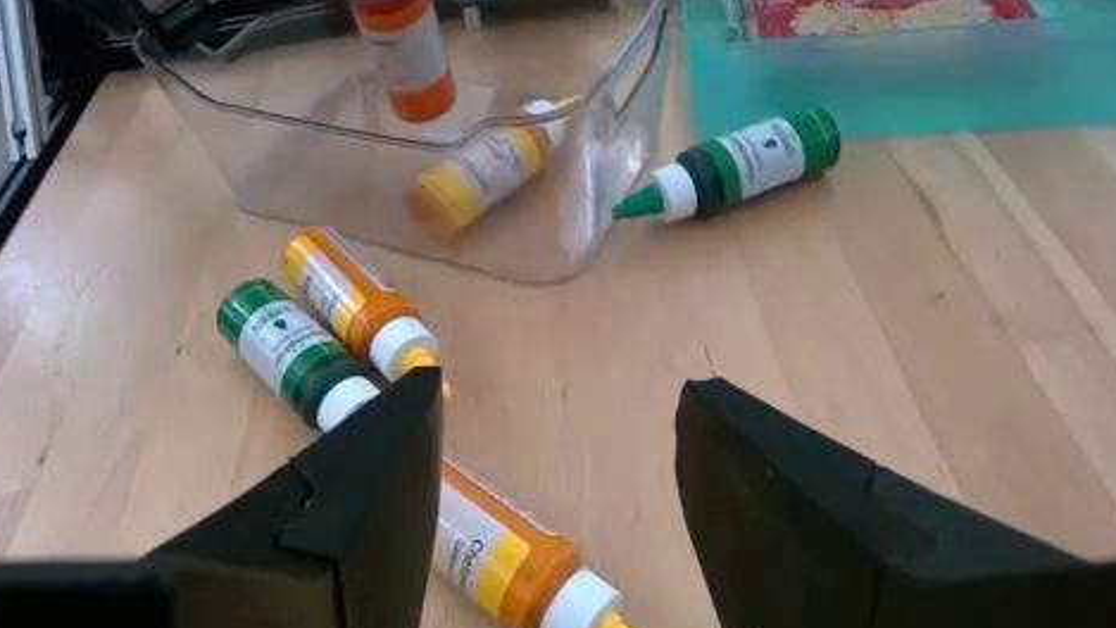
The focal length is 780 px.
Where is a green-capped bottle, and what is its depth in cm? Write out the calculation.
Pixel: (779, 151)
Edges: (615, 215), (836, 128)
Span in the image = sqrt((836 - 615)^2 + (215 - 128)^2) = 238 px
Physical span ≈ 12.0 cm
Distance from the camera = focal length * physical span / span in the image = 780 * 12.0 / 238 = 39.3 cm
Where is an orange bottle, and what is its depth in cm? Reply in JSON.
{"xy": [393, 8], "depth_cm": 32.4}
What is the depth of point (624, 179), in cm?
39.9
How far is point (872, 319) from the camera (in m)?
0.336
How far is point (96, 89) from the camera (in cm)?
59.4
